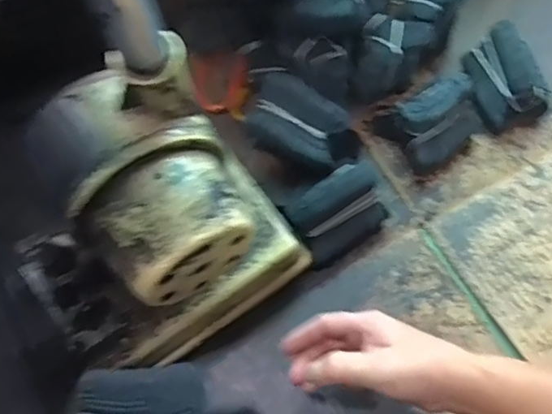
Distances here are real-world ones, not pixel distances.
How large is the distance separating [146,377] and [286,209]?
0.719ft

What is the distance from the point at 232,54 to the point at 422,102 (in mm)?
215

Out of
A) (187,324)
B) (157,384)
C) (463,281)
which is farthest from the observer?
(463,281)

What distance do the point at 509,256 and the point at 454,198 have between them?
0.082 metres

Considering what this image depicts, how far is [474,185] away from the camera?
1.877ft

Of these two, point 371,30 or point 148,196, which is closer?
point 148,196

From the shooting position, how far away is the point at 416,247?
0.543m

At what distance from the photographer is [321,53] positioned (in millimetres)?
564

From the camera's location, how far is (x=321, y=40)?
0.561 metres

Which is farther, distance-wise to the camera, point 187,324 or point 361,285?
point 361,285

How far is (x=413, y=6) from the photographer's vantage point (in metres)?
0.579

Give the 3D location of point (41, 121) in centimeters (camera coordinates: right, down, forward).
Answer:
(-14.8, -5.4, 38.0)

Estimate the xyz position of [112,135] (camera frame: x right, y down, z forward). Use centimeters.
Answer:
(-10.2, -4.5, 37.3)

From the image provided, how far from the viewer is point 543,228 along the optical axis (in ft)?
1.755

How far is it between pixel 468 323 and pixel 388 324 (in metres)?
0.126

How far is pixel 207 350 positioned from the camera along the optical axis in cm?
51.5

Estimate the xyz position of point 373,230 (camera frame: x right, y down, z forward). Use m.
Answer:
(0.099, 0.024, 0.553)

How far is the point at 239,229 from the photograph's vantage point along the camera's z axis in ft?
1.273

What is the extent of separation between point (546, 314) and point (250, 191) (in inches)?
11.68

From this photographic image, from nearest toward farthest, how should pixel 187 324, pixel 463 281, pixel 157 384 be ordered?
pixel 157 384
pixel 187 324
pixel 463 281

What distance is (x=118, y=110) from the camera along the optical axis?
380mm

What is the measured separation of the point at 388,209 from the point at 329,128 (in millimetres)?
104

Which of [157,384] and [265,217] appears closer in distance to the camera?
[157,384]
